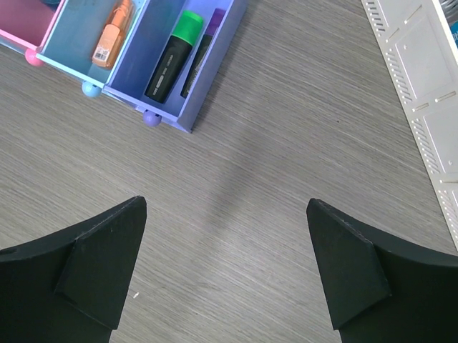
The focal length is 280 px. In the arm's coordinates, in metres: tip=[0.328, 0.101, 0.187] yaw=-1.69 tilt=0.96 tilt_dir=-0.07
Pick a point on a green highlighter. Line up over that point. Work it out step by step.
Green highlighter: at (174, 53)
Spot straight below the gripper: (237, 199)
Offset right in the picture: about -0.069 m
Offset up in the picture: about 0.159 m
Picture right, in the arm's axes = (cos(yaw), sin(yaw)) = (cos(-1.69), sin(-1.69)) = (-0.119, -0.993)
Picture up, in the arm's axes = (-sin(yaw), cos(yaw)) = (0.993, -0.119)
Move = offset right * picture right + offset up * picture up = -0.069 * (-0.119, -0.993) + 0.159 * (0.993, -0.119) = (0.166, 0.050) m
Goal = tip + move = (0.328, 0.101) + (0.166, 0.050) = (0.494, 0.151) m
Distance to move = sqrt(0.166^2 + 0.050^2) = 0.173 m
Lined up already (within 0.02 m)? 0.173 >= 0.02, so no
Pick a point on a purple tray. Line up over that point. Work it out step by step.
Purple tray: at (199, 89)
Spot straight below the gripper: (237, 199)
Offset right in the picture: about -0.036 m
Offset up in the picture: about 0.107 m
Picture right, in the arm's axes = (cos(yaw), sin(yaw)) = (cos(-1.69), sin(-1.69)) = (-0.119, -0.993)
Picture up, in the arm's axes = (-sin(yaw), cos(yaw)) = (0.993, -0.119)
Move = offset right * picture right + offset up * picture up = -0.036 * (-0.119, -0.993) + 0.107 * (0.993, -0.119) = (0.111, 0.023) m
Goal = tip + move = (0.328, 0.101) + (0.111, 0.023) = (0.439, 0.124) m
Distance to move = sqrt(0.111^2 + 0.023^2) = 0.113 m
Lined up already (within 0.02 m)? 0.113 >= 0.02, so no
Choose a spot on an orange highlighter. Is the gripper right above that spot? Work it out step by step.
Orange highlighter: at (113, 32)
Spot straight below the gripper: (237, 199)
Offset right in the picture: about -0.139 m
Offset up in the picture: about 0.185 m
Picture right, in the arm's axes = (cos(yaw), sin(yaw)) = (cos(-1.69), sin(-1.69)) = (-0.119, -0.993)
Picture up, in the arm's axes = (-sin(yaw), cos(yaw)) = (0.993, -0.119)
Move = offset right * picture right + offset up * picture up = -0.139 * (-0.119, -0.993) + 0.185 * (0.993, -0.119) = (0.200, 0.116) m
Goal = tip + move = (0.328, 0.101) + (0.200, 0.116) = (0.528, 0.217) m
Distance to move = sqrt(0.200^2 + 0.116^2) = 0.231 m
Lined up (within 0.02 m)? 0.231 >= 0.02, so no
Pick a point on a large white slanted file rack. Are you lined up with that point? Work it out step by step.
Large white slanted file rack: at (415, 93)
Spot straight below the gripper: (237, 199)
Offset right in the picture: about 0.181 m
Offset up in the picture: about 0.110 m
Picture right, in the arm's axes = (cos(yaw), sin(yaw)) = (cos(-1.69), sin(-1.69)) = (-0.119, -0.993)
Picture up, in the arm's axes = (-sin(yaw), cos(yaw)) = (0.993, -0.119)
Move = offset right * picture right + offset up * picture up = 0.181 * (-0.119, -0.993) + 0.110 * (0.993, -0.119) = (0.088, -0.193) m
Goal = tip + move = (0.328, 0.101) + (0.088, -0.193) = (0.416, -0.092) m
Distance to move = sqrt(0.088^2 + (-0.193)^2) = 0.212 m
Lined up (within 0.02 m)? 0.212 >= 0.02, so no
